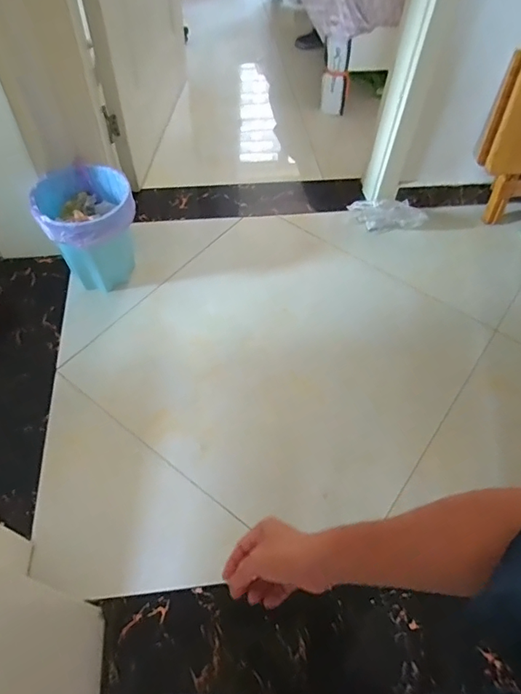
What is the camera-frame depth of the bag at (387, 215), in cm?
142.9
